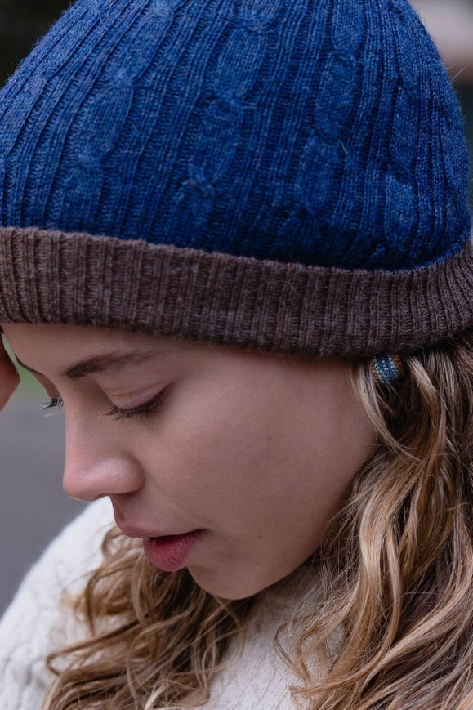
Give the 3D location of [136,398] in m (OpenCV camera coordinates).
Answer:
(-0.08, 0.04, 1.21)

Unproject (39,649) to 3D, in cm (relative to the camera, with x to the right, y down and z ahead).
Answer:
(-21, 31, 153)

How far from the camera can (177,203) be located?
1159mm

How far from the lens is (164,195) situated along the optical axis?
1.16 meters

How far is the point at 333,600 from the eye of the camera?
1.30 metres

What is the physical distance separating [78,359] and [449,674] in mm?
404

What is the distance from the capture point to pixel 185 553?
1.28 metres

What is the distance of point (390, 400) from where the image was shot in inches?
50.1

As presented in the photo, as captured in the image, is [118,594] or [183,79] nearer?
[183,79]

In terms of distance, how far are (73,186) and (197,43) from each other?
15 centimetres

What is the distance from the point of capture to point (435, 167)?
4.06 feet

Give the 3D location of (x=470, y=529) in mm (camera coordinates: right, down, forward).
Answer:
(205, 153, 1295)

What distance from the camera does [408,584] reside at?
1.27 m

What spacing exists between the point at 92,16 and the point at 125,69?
0.23 ft

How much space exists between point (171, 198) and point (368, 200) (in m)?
0.16

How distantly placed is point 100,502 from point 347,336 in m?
0.60

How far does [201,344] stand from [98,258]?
0.11 metres

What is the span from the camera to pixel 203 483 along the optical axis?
3.97 ft

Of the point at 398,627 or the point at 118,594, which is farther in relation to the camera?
the point at 118,594

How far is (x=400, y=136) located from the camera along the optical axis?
47.3 inches
